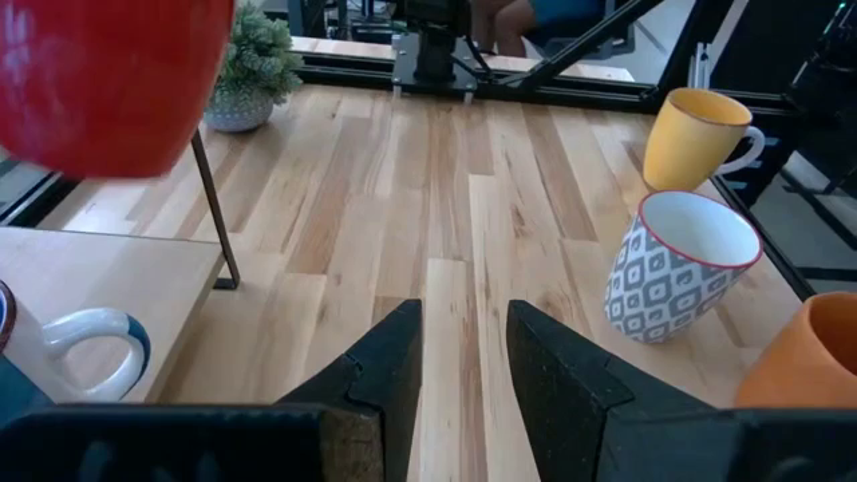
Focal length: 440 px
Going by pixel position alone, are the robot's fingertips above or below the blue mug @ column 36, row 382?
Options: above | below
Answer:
above
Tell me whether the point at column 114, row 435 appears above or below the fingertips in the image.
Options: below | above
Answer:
below
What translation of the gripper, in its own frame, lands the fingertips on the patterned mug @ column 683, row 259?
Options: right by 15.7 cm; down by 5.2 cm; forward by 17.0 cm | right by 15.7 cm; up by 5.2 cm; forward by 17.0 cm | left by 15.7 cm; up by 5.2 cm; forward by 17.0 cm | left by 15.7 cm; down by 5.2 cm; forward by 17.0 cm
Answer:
right by 15.7 cm; down by 5.2 cm; forward by 17.0 cm
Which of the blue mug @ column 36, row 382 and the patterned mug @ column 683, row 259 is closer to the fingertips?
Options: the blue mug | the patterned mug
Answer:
the blue mug
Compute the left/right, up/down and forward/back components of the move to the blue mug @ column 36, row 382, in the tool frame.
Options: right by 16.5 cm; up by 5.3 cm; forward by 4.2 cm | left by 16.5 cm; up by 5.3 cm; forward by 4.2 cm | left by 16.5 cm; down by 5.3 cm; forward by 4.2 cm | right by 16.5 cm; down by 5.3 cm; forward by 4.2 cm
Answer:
left by 16.5 cm; down by 5.3 cm; forward by 4.2 cm
